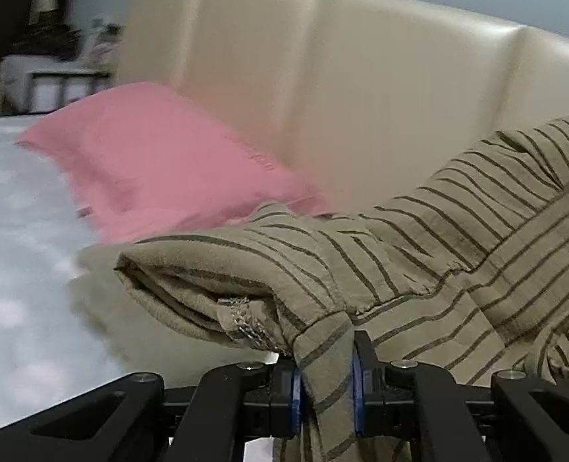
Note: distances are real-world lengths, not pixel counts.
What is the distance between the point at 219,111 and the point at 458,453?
1.298 metres

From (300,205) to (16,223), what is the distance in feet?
1.781

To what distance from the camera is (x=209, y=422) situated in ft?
0.254

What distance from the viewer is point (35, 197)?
36.45 inches

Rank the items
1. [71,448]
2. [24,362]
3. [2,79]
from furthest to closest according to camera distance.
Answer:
[2,79]
[24,362]
[71,448]

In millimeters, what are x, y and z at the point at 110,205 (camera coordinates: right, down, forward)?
(-332, -48, 896)

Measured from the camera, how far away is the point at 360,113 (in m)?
0.998

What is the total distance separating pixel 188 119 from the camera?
1065 mm

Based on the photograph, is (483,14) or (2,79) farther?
(2,79)

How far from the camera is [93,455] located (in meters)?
0.064

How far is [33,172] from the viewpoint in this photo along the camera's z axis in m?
1.040

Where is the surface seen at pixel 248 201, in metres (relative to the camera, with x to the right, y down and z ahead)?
(-0.065, -0.054, 0.889)

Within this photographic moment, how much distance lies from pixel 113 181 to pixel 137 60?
814 millimetres

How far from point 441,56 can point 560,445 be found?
906mm

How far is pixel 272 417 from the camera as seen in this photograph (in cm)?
9.4

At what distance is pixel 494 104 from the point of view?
80.2cm

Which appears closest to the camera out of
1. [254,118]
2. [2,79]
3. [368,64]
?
[368,64]

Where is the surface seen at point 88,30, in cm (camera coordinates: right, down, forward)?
(-87.4, -86.0, 190.2)

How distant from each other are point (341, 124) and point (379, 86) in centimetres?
12.2

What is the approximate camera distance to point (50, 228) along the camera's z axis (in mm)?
827

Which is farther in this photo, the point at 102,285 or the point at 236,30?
the point at 236,30

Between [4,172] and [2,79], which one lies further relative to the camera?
[2,79]

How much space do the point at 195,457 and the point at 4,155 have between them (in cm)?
126.7
